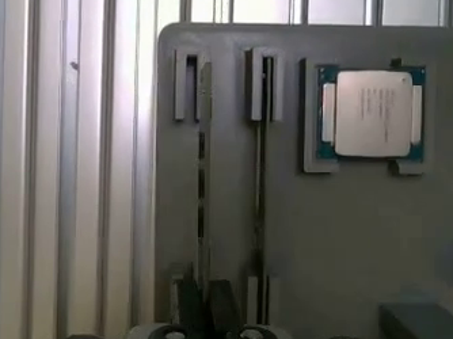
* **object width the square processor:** 5.1 cm.
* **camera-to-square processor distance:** 25.9 cm.
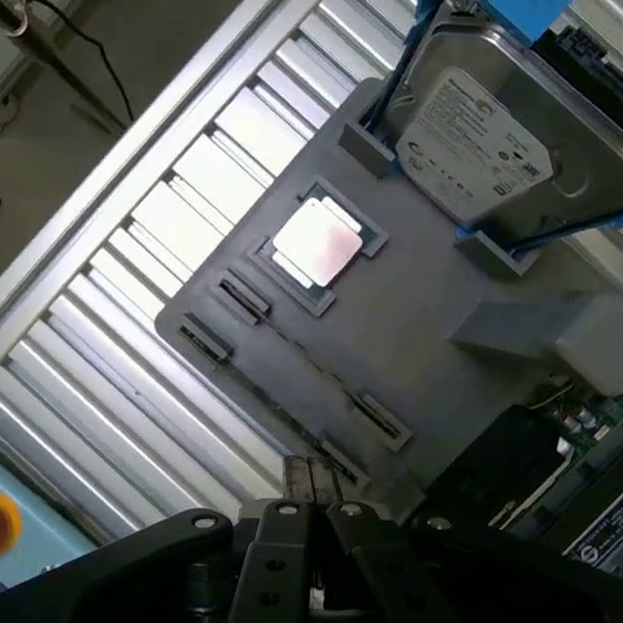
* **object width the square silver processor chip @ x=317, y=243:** 4.8 cm.
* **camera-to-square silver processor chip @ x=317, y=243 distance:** 30.0 cm.
